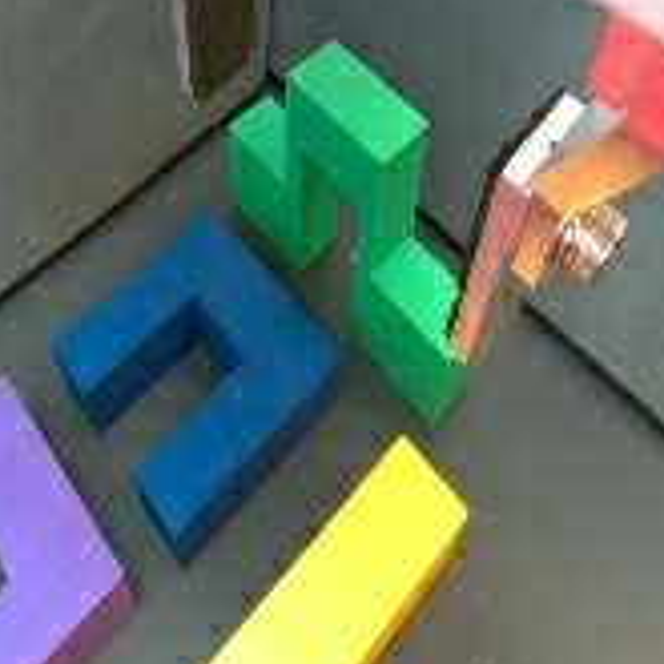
- Give the 3D distance separating the green block located at column 388, row 199 and the blue U-shaped block located at column 259, row 388.
Options: 8.7 cm | 4.4 cm
- 8.7 cm
- How far is the green block located at column 388, row 199 from me, looking through this camera?
Options: 28.1 cm | 19.1 cm | 41.2 cm | 60.4 cm
- 28.1 cm
- What is the distance between the camera and the point at column 404, row 70?
Options: 12.9 cm | 26.8 cm | 18.6 cm | 38.6 cm
- 38.6 cm
- How distant is the point at column 352, row 319 from the point at column 376, row 38?
Options: 14.6 cm | 110.4 cm | 28.6 cm | 56.2 cm
- 14.6 cm
- What's the depth of the blue U-shaped block located at column 259, row 388 in this frame?
Options: 18.7 cm | 29.0 cm | 45.1 cm
- 29.0 cm
- Compute the depth of the point at column 577, row 464 in camera coordinates.
Options: 15.5 cm | 3.7 cm | 31.7 cm | 7.6 cm
- 31.7 cm
